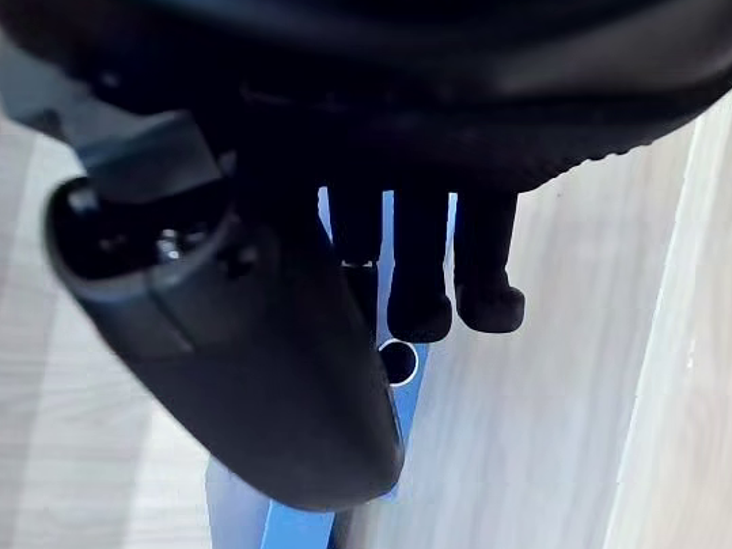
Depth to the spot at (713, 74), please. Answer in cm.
5.1 centimetres.
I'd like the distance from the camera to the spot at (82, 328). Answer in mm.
About 473 millimetres.
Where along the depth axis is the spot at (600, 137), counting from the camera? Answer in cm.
Around 5.9 centimetres.
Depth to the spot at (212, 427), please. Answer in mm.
The spot at (212, 427) sits about 67 millimetres away.
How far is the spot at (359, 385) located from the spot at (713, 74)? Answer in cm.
I get 6.9 centimetres.
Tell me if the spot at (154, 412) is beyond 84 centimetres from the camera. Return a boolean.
False
